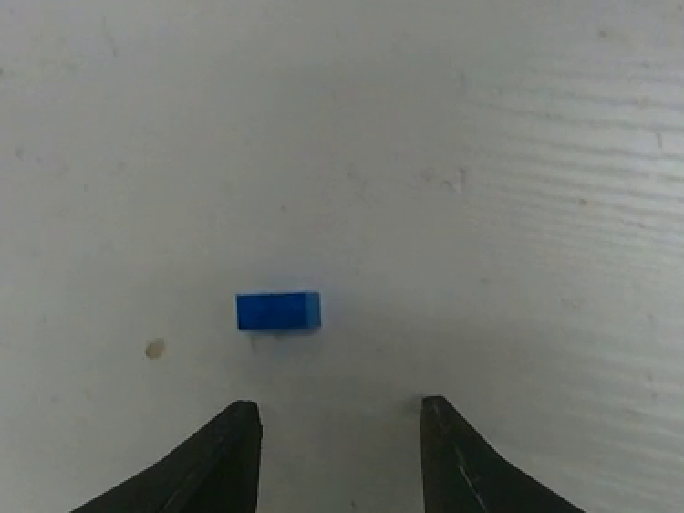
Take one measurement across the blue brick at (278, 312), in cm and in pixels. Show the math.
Actual size ≈ 1.8 cm
Opposite edges: (238, 312), (320, 312)
Size in pixels = 320 - 238 = 82 px
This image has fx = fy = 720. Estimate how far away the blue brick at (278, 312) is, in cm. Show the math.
Depth = focal length · actual size / size in pixels = 720 · 1.8 / 82 = 15.8 cm
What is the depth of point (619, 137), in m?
0.143
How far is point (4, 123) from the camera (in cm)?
17.4
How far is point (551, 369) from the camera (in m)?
0.147
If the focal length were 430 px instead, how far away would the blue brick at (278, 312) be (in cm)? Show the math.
Depth = focal length · actual size / size in pixels = 430 · 1.8 / 82 = 9.4 cm
